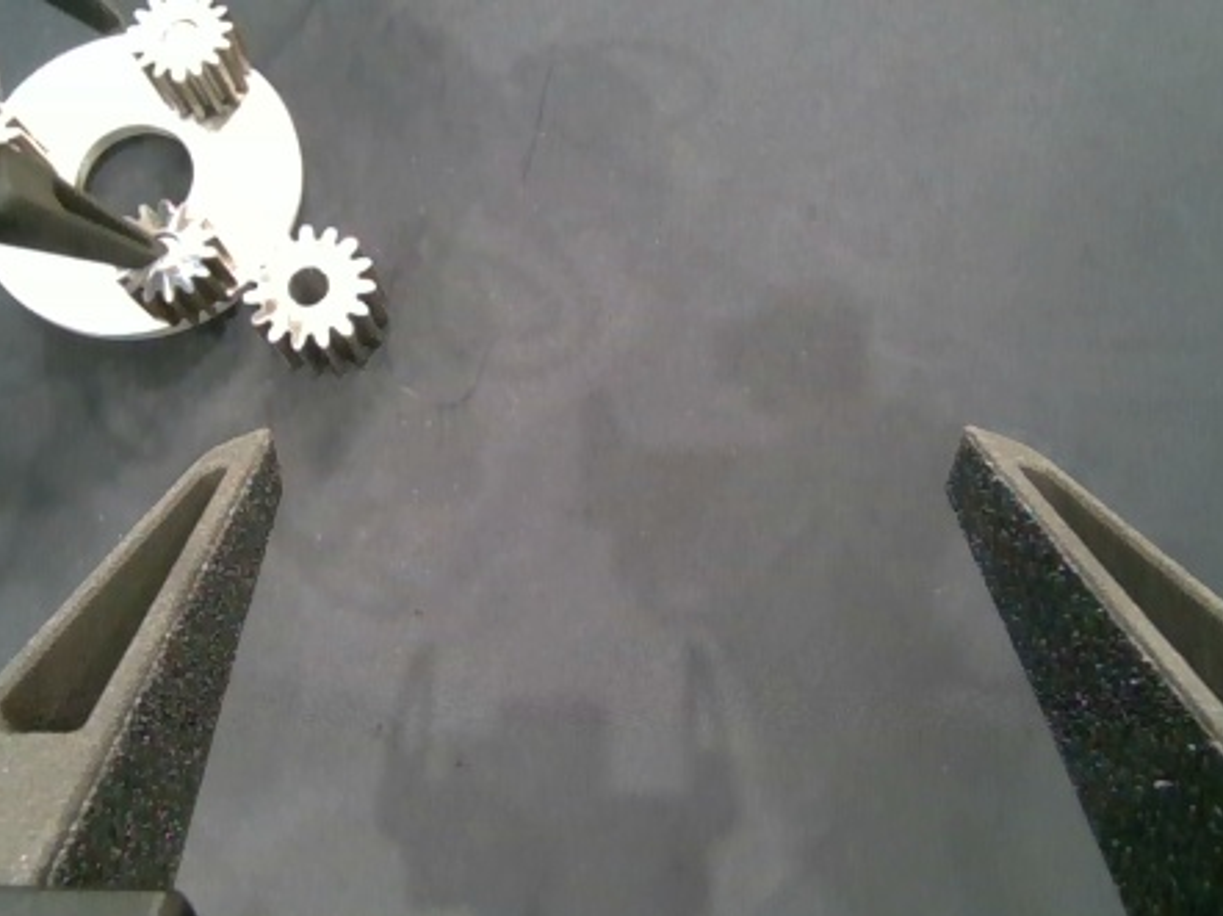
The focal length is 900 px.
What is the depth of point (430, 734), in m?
0.339
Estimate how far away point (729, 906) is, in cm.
32.5
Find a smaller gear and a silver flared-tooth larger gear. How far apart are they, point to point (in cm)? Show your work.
Smaller gear: pixel (184, 289), depth: about 34.2 cm
Silver flared-tooth larger gear: pixel (319, 319), depth: about 34.6 cm
Offset across the image: about 5.3 cm
Depth offset = 34.6 - 34.2 = 0.4 cm
Straight-line distance = sqrt(offset across the image^2 + depth offset^2) = sqrt(5.3^2 + 0.4^2) = 5.3 cm
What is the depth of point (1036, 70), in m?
0.387
